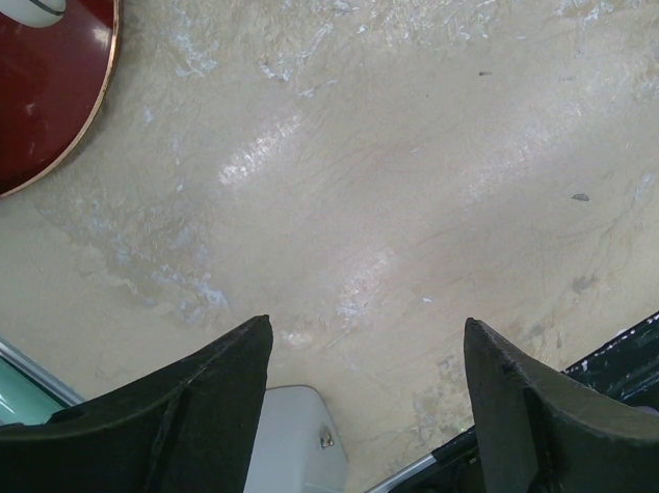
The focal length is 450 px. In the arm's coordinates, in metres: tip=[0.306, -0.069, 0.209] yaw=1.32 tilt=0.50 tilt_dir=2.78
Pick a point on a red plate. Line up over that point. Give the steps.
Red plate: pixel (27, 75)
Spot straight below the gripper: (362, 195)
Gap right in the picture: about -0.212 m
Gap up in the picture: about 0.082 m
Picture right, in the arm's axes = (cos(yaw), sin(yaw)) = (cos(1.32), sin(1.32)) = (0.248, 0.969)
Picture up, in the arm's axes = (-sin(yaw), cos(yaw)) = (-0.969, 0.248)
Move = gap right * picture right + gap up * picture up = -0.212 * (0.248, 0.969) + 0.082 * (-0.969, 0.248) = (-0.132, -0.185) m
Target = tip + move = (0.306, -0.069) + (-0.132, -0.185) = (0.174, -0.254) m
Distance to move = sqrt((-0.132)^2 + (-0.185)^2) = 0.227 m
Already lined up (within 0.02 m)? 0.227 >= 0.02, so no
